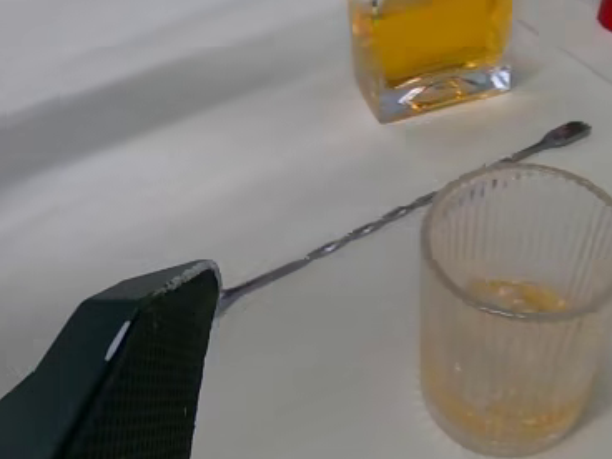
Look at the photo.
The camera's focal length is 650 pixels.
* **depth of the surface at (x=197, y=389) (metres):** 0.094
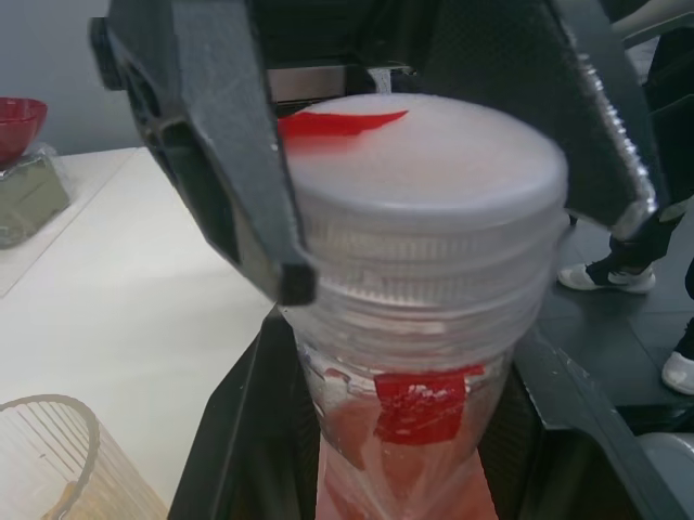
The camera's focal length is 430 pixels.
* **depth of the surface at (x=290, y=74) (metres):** 0.097
